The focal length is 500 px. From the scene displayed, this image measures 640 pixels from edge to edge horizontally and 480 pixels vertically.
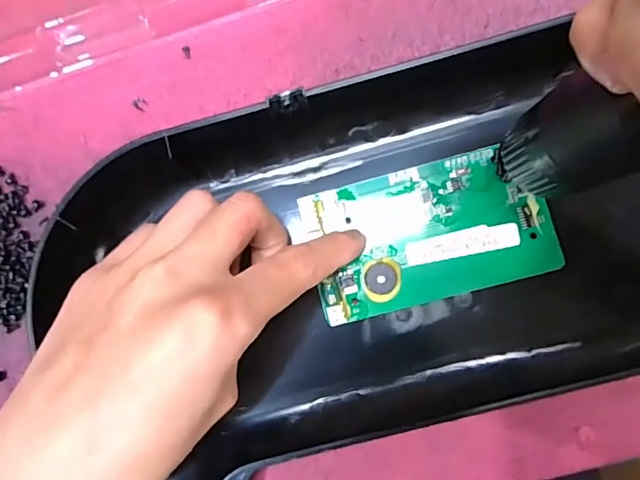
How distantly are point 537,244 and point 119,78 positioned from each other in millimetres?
215

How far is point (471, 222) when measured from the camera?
0.740 ft

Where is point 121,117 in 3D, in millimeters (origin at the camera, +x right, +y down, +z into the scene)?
(-99, -61, 247)

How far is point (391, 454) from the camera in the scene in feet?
0.75

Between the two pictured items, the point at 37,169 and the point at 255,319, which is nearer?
the point at 255,319

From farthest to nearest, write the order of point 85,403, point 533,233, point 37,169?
point 37,169 > point 533,233 > point 85,403

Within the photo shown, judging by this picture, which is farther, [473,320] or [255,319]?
[473,320]

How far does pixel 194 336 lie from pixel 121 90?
0.15 metres

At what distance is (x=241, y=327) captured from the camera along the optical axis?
0.16 meters

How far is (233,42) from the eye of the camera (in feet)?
0.81

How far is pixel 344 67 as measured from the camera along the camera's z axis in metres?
0.24

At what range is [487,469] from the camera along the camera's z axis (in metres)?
0.22

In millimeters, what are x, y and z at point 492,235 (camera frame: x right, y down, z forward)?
(76, -2, 224)

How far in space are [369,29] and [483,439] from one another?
7.83 inches

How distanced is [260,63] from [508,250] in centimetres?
14.7

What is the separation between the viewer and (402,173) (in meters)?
0.23

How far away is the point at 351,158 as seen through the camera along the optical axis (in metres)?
0.23

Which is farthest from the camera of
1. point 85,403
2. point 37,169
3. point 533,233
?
point 37,169

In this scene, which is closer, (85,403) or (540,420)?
(85,403)

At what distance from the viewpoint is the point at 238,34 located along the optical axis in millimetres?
247

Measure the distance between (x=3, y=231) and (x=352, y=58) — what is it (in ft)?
0.62

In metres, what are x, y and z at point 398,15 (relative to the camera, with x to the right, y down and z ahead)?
(0.038, -0.109, 0.244)

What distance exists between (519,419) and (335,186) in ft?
0.44
